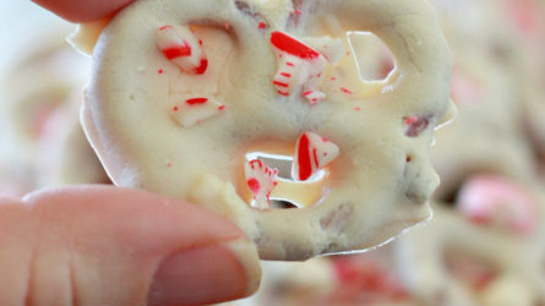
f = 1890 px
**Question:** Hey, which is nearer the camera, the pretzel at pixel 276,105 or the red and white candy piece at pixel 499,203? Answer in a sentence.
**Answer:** The pretzel is the nearer one.

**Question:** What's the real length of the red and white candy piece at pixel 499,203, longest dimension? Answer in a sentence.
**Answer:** My estimate is 1.5 cm.

